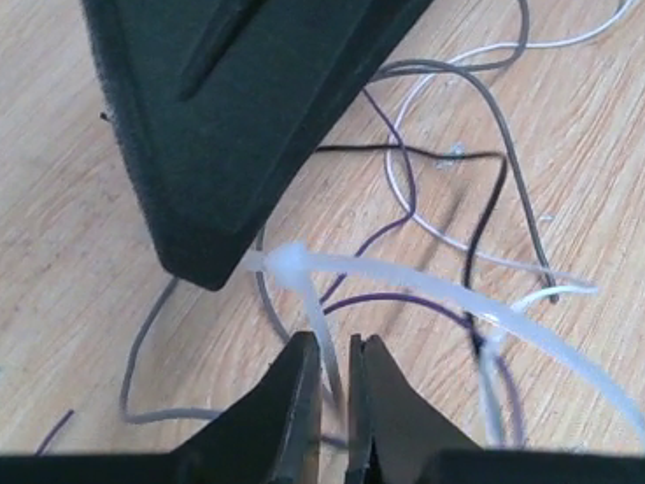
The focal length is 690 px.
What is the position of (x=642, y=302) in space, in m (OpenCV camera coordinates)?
(0.121, 0.023, 0.256)

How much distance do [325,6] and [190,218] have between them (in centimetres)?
4.3

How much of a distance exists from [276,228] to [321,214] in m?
0.021

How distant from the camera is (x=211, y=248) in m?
0.127

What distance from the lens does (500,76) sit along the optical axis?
33.5 cm

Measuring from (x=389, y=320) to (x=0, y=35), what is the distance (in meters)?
0.317

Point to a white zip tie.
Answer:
(421, 281)

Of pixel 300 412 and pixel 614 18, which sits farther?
pixel 614 18

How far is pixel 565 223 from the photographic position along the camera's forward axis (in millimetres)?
281

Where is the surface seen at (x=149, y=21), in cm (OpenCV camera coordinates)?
(-2.7, -3.4, 10.8)

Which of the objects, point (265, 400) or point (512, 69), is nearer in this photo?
point (265, 400)

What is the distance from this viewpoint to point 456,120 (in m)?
0.324

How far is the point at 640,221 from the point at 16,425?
0.265m

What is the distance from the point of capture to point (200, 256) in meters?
0.127

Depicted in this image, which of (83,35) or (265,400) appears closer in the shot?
(265,400)

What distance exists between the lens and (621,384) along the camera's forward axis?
0.785 ft

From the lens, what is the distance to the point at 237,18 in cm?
11.0

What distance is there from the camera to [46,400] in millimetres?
279
